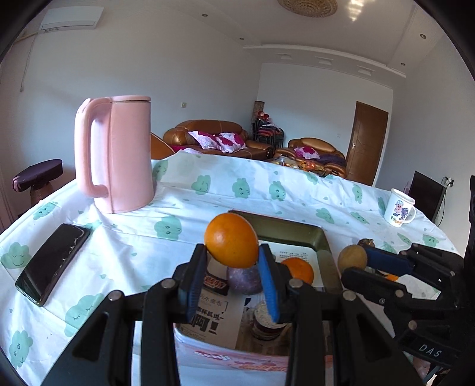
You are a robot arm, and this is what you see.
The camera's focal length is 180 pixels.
- Which way should a wrist camera swing, right or left, to re-center its view from the small orange near (230, 236) to the pink kettle? Format: JSON
- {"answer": "left"}
- Would the NumPy slice img[:, :img.shape[1] // 2] include the pink kettle? Format: JSON
- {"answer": "yes"}
